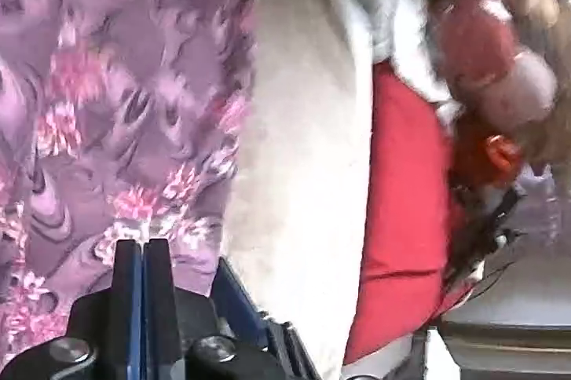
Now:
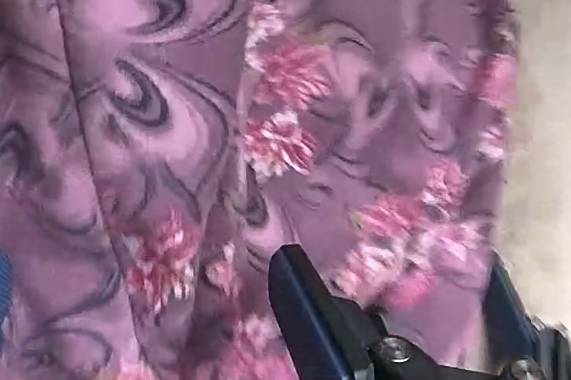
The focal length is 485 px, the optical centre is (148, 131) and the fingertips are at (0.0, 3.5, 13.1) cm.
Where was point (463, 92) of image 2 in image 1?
[200, 117]
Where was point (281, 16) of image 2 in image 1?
[75, 31]
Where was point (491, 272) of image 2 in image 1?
[217, 263]
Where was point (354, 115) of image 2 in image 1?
[115, 118]
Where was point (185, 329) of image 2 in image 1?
out of view
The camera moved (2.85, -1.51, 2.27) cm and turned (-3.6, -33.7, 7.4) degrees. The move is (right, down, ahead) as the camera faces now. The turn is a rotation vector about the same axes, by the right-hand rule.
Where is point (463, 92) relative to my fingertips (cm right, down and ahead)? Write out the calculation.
Match in image 1: (200, 117)
Lens distortion: too large to triangulate
Depth: about 15.5 cm
Right of the camera: about 11.9 cm
Down from the camera: about -1.5 cm
From the fingertips = (right, down, depth) - fingertips = (11.9, -1.5, 15.5) - (0.0, 3.5, 13.1) = (11.9, -5.0, 2.4) cm
Between the fingers? no
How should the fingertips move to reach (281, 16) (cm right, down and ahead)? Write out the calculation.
Match in image 1: (75, 31)
Lens distortion: too large to triangulate
Depth: about 15.4 cm
Right of the camera: about 4.4 cm
Down from the camera: about -3.9 cm
From the fingertips = (right, down, depth) - fingertips = (4.4, -3.9, 15.4) - (0.0, 3.5, 13.1) = (4.4, -7.4, 2.3) cm
Between the fingers? no
